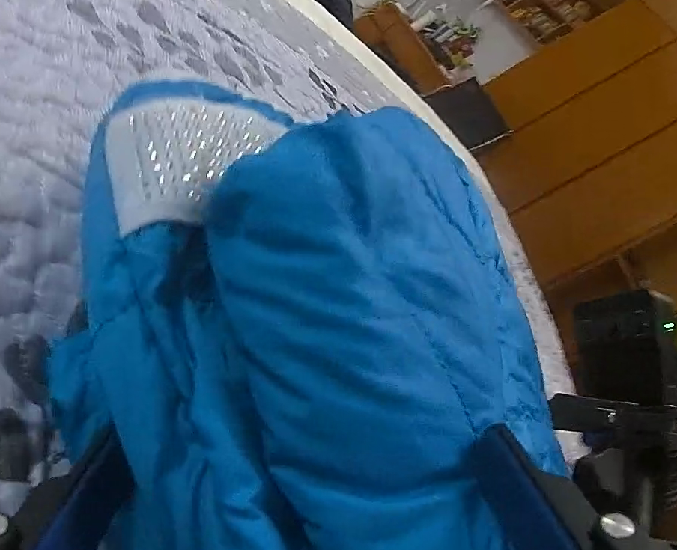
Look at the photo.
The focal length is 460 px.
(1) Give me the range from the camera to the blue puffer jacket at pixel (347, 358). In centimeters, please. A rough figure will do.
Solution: About 9 cm.
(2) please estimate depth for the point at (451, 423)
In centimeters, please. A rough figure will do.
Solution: About 9 cm.
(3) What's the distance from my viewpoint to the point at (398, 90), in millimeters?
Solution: About 757 mm.
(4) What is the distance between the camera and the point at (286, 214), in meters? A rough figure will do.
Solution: About 0.09 m.
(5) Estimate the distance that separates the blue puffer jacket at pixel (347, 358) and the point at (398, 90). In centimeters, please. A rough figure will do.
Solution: About 76 cm.
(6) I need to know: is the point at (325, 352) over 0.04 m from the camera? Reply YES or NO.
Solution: YES.
